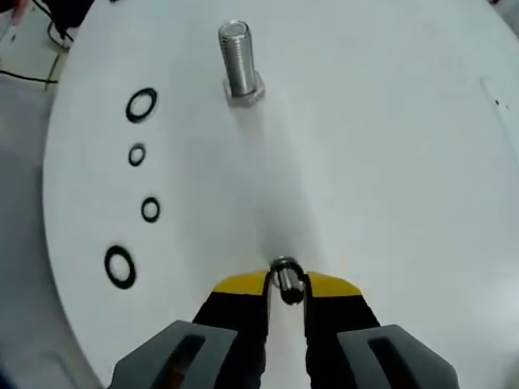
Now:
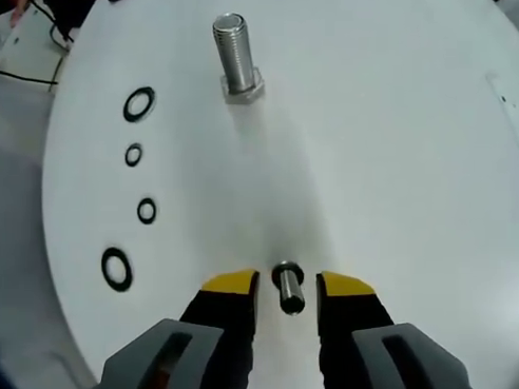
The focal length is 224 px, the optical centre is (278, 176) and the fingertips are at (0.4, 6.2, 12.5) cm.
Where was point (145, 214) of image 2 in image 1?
[148, 212]
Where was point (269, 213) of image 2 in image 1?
[266, 214]
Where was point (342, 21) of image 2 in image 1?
[339, 25]
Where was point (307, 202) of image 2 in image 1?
[302, 203]
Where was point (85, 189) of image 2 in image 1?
[87, 188]
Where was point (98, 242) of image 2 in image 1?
[101, 241]
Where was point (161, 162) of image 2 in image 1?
[164, 162]
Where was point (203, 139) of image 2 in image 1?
[205, 141]
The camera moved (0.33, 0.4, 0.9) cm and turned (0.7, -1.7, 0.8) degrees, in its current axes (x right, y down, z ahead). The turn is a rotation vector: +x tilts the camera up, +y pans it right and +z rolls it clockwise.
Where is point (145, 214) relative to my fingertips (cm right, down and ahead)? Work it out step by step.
In image 1: (148, 212)
Lens distortion: too large to triangulate
Depth ≈ 13.9 cm
Right of the camera ≈ -9.5 cm
Down from the camera ≈ 2.7 cm
Offset = (right, down, depth) - fingertips = (-9.5, 2.7, 13.9) - (0.4, 6.2, 12.5) = (-9.9, -3.5, 1.4) cm
Would closing now pinch that exact spot? no
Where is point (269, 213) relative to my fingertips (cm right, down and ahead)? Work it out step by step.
In image 1: (266, 214)
Lens distortion: small
Corrected for the turn = (266, 214) rotated by (-0.7, 1.7, -0.8) degrees = (273, 217)
Disparity in x = 273 - 269 = 4 px, too small to triangulate
Depth ≈ 14.0 cm
Right of the camera = (x - centre x) * depth / focal length = (269 - 278) * 14.0 / 224 = -0.6 cm
Down from the camera = (y - centre y) * depth / focal length = (213 - 176) * 14.0 / 224 = 2.3 cm
Offset = (right, down, depth) - fingertips = (-0.6, 2.3, 14.0) - (0.4, 6.2, 12.5) = (-1.0, -3.9, 1.5) cm
Would closing now pinch that exact spot? no
